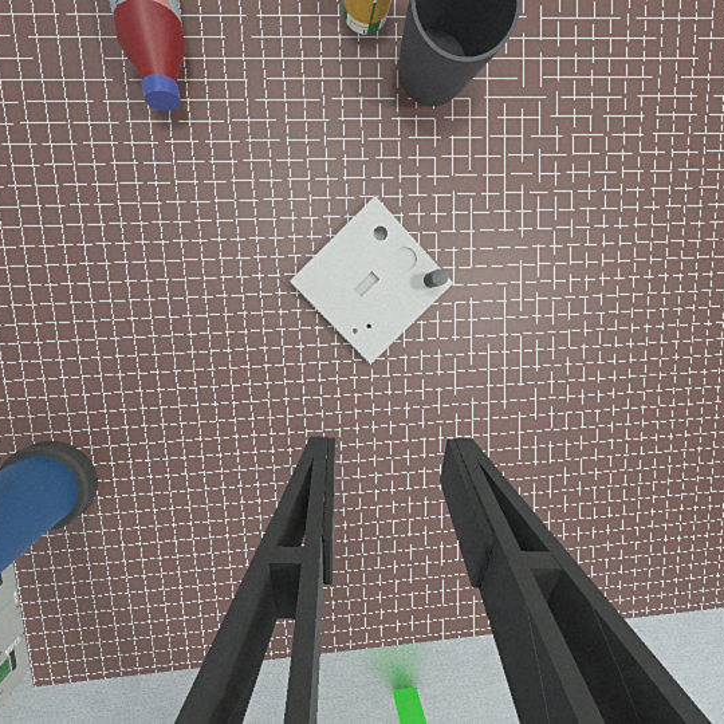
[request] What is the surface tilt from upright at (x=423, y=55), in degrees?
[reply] ~6°
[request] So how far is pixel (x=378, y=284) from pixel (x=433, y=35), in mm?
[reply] ~250 mm
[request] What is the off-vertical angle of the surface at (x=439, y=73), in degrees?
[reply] ~6°
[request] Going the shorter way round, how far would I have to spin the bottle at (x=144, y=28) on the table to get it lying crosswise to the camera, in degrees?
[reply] ~83°
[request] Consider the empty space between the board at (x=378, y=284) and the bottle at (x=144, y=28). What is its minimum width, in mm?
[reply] ~181 mm
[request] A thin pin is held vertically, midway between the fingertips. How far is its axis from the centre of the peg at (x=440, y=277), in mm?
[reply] ~132 mm
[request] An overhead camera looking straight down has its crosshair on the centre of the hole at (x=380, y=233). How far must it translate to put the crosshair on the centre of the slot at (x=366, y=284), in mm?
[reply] ~52 mm
